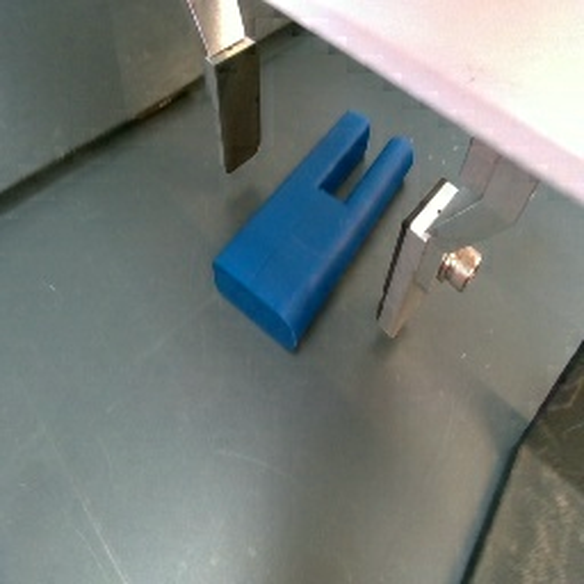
Of the point at column 249, row 174 and the point at column 518, row 375, the shallower in depth is the point at column 518, row 375.
The point at column 363, row 288 sits 0.148 m from the camera.
Along the depth axis, the point at column 106, row 156 lies beyond the point at column 445, row 201 by 0.079 m.
Relative to the camera, the point at column 484, row 384 is deeper than the point at column 566, row 509 by 0.026 m.
